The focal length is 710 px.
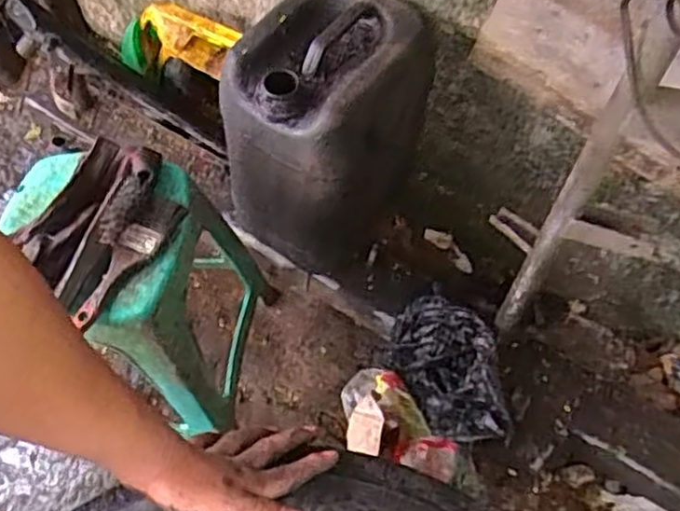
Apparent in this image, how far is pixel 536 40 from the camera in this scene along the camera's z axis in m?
0.92

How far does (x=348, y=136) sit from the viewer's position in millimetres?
950

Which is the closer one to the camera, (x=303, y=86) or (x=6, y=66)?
(x=303, y=86)

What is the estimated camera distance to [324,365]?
1277 millimetres

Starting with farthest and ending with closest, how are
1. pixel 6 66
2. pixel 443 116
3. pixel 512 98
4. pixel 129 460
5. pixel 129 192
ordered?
pixel 6 66
pixel 443 116
pixel 512 98
pixel 129 192
pixel 129 460

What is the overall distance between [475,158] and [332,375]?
0.45m

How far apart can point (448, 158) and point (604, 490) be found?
1.881 feet

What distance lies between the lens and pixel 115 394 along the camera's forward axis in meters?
0.44

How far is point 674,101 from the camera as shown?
701 millimetres

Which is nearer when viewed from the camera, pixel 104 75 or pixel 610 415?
pixel 610 415

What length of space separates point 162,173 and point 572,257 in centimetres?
69.7

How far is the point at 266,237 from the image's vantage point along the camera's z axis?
1.15m

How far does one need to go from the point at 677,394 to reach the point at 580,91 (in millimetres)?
562

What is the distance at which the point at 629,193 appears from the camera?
1.05 meters

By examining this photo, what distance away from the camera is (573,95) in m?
0.95

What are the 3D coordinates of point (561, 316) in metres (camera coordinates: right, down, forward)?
(0.391, 0.105, 1.300)

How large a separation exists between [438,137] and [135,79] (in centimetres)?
55.9

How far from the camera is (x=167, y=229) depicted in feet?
2.86

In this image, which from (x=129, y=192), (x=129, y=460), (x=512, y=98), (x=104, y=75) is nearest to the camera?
(x=129, y=460)

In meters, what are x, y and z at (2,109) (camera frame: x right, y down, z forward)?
(-0.759, -0.327, 1.522)

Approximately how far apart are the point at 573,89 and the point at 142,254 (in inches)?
23.53

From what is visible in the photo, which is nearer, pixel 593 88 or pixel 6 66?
pixel 593 88

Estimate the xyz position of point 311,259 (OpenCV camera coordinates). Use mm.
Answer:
(-46, 5, 1128)
